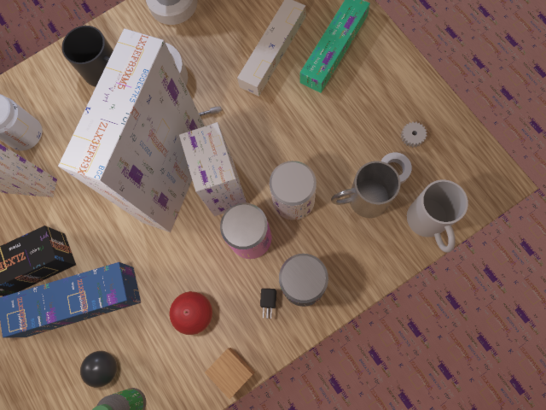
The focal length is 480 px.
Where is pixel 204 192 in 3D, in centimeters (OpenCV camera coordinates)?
(-10.3, -1.9, 72.7)

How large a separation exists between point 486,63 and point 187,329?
165.0cm

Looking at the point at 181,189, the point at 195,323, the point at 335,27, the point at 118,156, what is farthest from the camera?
the point at 335,27

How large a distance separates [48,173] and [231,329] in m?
0.43

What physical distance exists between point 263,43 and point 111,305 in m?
0.54

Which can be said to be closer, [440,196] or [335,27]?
[440,196]

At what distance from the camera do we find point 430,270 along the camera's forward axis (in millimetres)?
1694

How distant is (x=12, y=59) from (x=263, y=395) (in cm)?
166.8

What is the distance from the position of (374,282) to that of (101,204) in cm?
50.7

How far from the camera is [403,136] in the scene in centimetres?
87.0

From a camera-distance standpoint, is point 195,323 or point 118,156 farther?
point 195,323

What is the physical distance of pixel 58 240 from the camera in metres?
0.83

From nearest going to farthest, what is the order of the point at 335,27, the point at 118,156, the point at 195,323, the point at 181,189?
the point at 118,156
the point at 195,323
the point at 181,189
the point at 335,27

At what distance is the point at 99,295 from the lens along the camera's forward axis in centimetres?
77.0

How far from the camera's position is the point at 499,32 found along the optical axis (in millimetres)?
1908

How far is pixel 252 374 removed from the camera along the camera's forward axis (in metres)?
0.76

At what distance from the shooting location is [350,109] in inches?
35.50

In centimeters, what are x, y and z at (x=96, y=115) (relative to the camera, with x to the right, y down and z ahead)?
(-21.2, -10.7, 58.2)

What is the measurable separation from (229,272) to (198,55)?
1.409ft

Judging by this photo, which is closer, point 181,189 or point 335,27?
point 181,189

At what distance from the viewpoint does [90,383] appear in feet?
2.49

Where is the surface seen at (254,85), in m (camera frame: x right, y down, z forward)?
(-0.034, -0.217, 0.885)

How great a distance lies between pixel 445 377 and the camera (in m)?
1.60
